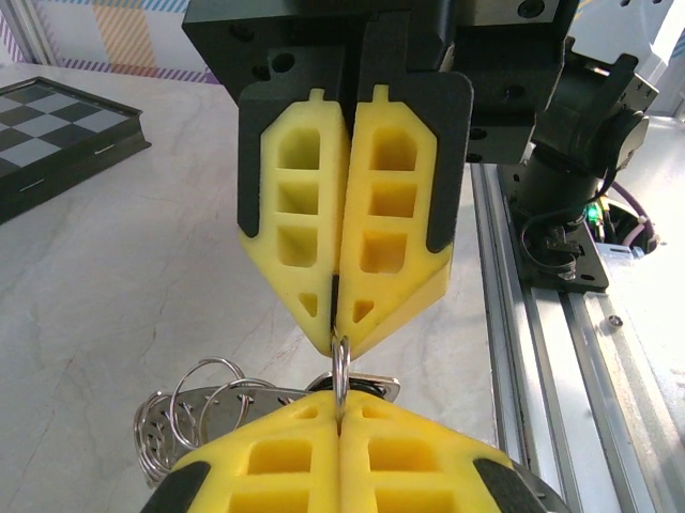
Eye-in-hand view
At what distance from the camera does pixel x=54, y=306 appear, in cm?
31.1 cm

depth of pixel x=143, y=42 relative to pixel x=603, y=60, how much more
Use cm.
39.6 cm

Does pixel x=122, y=479 lie beyond 50 cm of the camera? Answer yes or no.
No

